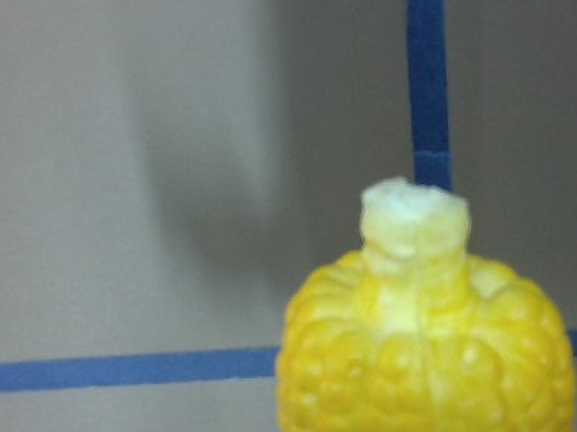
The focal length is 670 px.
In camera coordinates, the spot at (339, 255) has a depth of 193 mm.
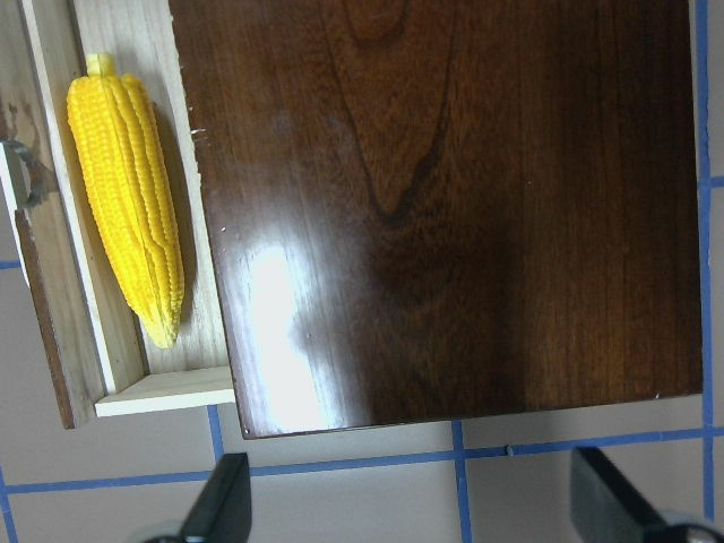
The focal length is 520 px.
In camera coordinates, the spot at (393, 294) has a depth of 288 mm.
